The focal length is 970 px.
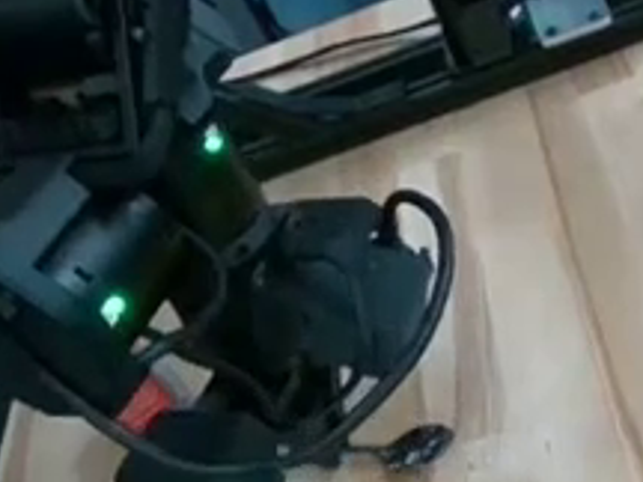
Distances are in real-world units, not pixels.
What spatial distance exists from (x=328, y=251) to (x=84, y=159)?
110mm

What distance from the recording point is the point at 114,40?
342 millimetres

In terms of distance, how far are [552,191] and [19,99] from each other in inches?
12.74

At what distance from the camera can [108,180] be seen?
34.8 centimetres

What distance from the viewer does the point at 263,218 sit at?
411 millimetres

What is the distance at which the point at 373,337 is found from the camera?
1.320 feet

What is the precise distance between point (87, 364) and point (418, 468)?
0.199m

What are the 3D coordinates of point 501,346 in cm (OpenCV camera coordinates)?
(9.6, 5.6, 51.1)

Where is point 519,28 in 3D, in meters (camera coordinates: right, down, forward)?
(0.137, -0.145, 0.670)

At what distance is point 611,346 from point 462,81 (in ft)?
0.859

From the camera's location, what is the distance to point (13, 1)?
0.346m

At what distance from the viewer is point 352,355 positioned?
0.404 meters

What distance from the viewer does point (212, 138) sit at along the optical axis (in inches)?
15.04

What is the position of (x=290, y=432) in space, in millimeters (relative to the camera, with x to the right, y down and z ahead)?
(-13, 84, 431)

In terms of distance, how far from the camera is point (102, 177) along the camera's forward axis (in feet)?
1.139

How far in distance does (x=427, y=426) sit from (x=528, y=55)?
29.5 centimetres

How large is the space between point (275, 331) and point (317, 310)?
0.067 feet

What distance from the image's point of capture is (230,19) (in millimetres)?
1813
